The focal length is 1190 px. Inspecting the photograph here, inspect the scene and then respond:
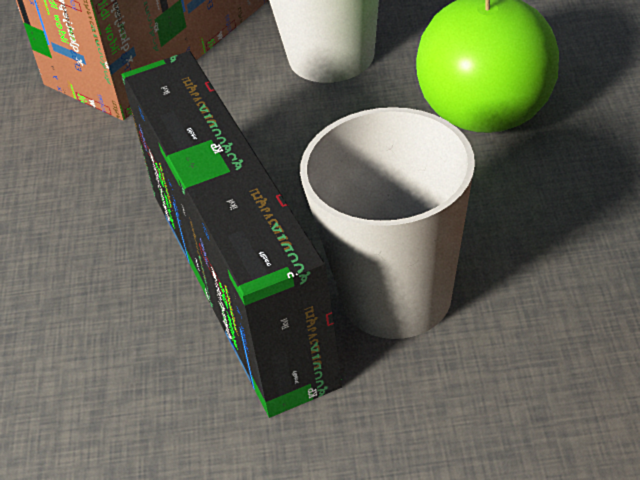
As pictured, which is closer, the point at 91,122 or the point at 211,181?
the point at 211,181

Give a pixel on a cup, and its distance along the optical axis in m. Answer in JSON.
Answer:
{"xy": [384, 184], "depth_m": 0.585}

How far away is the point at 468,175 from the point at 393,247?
0.05 meters

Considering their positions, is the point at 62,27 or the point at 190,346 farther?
the point at 62,27

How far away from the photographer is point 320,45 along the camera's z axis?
699 mm

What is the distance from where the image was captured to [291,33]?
701 mm

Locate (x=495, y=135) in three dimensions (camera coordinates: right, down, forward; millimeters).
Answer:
(100, -59, 675)

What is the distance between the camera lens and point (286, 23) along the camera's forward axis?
2.285 ft

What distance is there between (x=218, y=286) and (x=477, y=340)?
128mm

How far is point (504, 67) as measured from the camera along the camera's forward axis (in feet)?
2.05

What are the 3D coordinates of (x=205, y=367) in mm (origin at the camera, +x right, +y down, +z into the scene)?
(-56, 62, 579)

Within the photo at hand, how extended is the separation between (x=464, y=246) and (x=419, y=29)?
7.54 inches

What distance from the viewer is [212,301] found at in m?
0.59

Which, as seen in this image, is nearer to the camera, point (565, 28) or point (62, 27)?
point (62, 27)

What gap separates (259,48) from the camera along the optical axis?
0.75 m

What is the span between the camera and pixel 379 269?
0.53 m

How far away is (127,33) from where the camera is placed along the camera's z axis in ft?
2.26

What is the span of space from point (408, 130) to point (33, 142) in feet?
0.85
